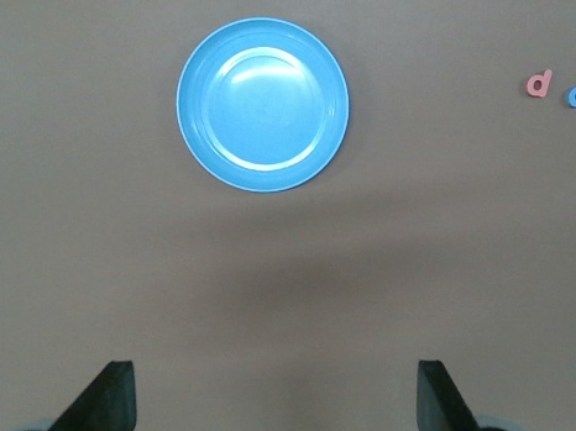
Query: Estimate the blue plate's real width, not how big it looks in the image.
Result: about 196 millimeters
